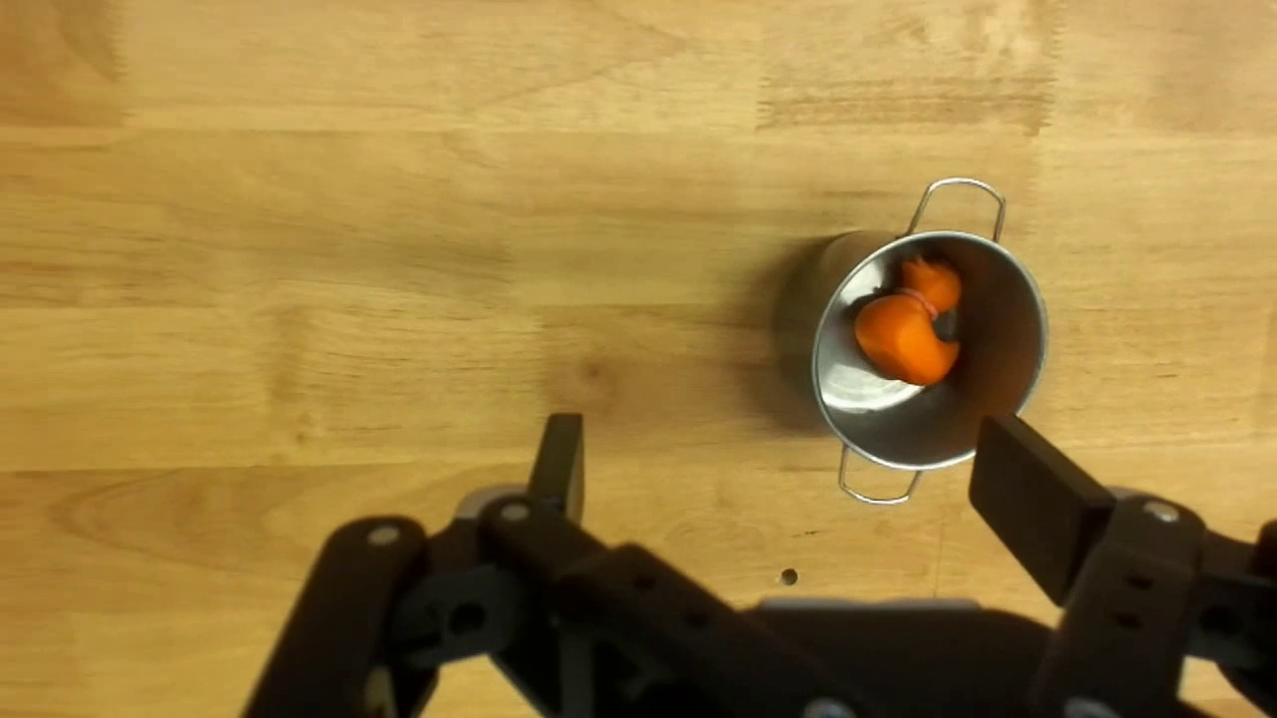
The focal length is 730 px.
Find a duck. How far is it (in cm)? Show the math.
Pixel: (911, 355)
Edge pixels: (879, 370), (959, 278)
Apparent size = √((959 − 879)² + (370 − 278)²) = 122 px
Physical size ≈ 5.4 cm
Depth = focal length × physical size / apparent size = 730 × 5.4 / 122 = 32.3 cm
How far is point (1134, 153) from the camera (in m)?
0.34
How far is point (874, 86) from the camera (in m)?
0.33
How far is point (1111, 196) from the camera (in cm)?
34.7
